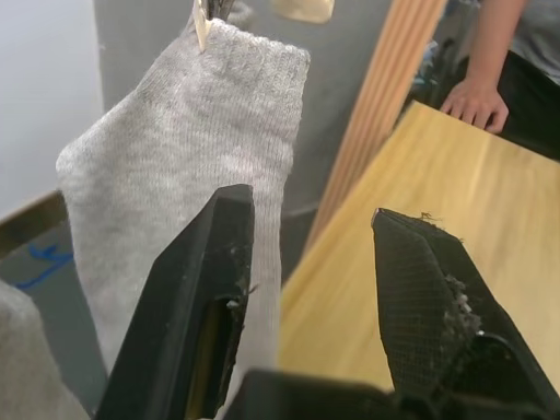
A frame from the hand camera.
I'd like the distance from the camera to pixel (281, 152). Reply in plain English.
5.2 inches, roughly.

what's the real distance pixel (281, 152) to pixel (243, 213)
Reply in plain English.
Estimated: 2.1 inches.

depth from camera for pixel (243, 213)
Reply in plain English.
3.3 inches, roughly.

